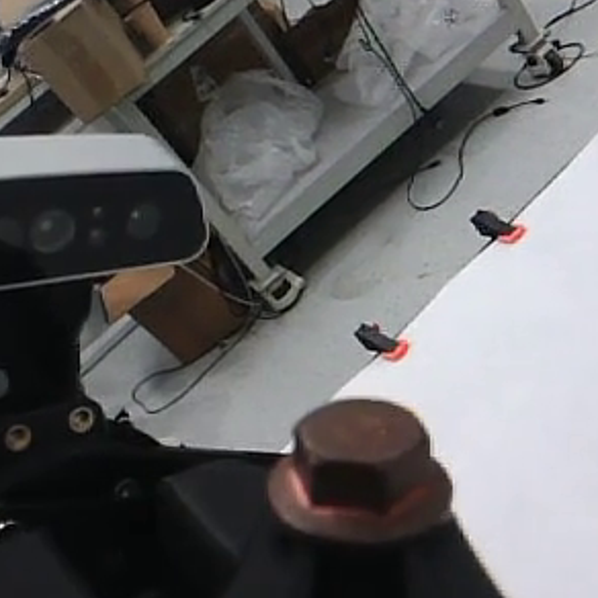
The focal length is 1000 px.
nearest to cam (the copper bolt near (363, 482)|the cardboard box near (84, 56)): The copper bolt
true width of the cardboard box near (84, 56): 21.2 cm
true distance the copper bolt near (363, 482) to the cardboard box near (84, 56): 233.5 cm
